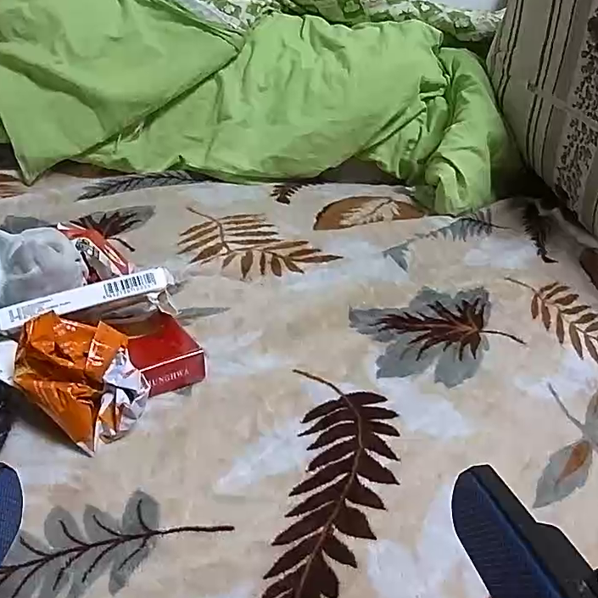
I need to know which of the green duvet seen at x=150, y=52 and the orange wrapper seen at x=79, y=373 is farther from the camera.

The green duvet lies farther out.

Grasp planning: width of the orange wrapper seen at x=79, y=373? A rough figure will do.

6 centimeters wide.

